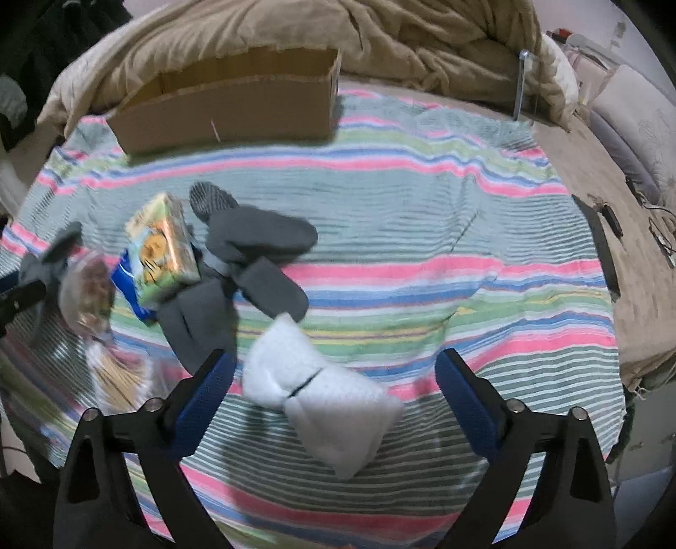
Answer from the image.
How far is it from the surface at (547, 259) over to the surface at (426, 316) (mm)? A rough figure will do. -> 133 mm.
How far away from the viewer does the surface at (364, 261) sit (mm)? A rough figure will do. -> 173 mm.
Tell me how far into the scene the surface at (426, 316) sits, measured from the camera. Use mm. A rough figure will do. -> 158 mm.
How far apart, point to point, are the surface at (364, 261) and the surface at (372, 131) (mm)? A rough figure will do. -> 146 mm.
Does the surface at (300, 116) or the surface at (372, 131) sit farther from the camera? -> The surface at (372, 131).
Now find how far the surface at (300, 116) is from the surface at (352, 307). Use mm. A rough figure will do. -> 168 mm.
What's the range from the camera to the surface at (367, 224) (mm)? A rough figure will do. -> 184 mm.
